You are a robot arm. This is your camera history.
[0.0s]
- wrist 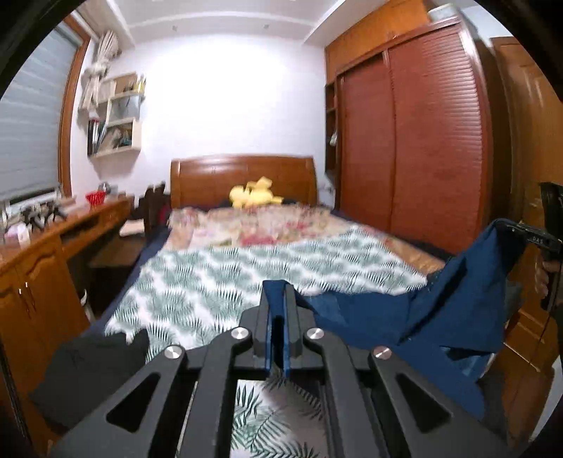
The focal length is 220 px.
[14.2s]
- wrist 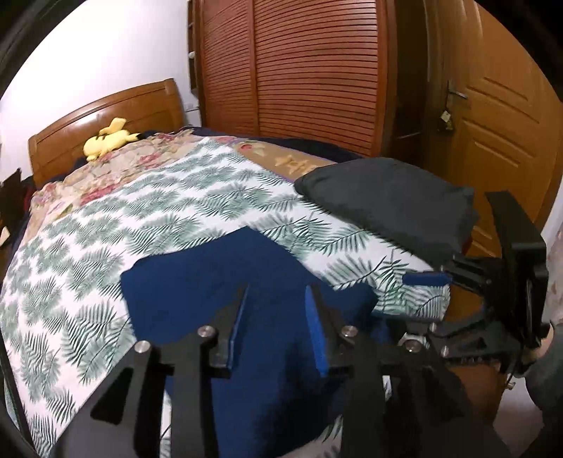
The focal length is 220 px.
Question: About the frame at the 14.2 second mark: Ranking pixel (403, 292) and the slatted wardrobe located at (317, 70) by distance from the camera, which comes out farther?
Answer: The slatted wardrobe located at (317, 70).

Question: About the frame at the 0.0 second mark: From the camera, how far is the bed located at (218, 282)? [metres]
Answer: 0.80 meters.

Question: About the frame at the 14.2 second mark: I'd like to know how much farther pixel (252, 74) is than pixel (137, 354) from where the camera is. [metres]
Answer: 0.84 meters.

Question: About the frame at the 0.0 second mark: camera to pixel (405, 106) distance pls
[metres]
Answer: 1.04 meters.

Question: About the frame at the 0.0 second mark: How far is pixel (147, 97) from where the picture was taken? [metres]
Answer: 1.56 meters.

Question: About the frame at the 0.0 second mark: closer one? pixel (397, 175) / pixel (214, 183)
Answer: Pixel (397, 175).

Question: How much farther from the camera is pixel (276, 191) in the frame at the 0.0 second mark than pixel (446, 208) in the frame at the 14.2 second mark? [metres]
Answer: 1.81 meters.

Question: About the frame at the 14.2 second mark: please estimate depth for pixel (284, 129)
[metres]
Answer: 0.95 meters.

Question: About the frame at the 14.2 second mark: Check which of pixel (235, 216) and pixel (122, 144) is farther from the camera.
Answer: Pixel (122, 144).

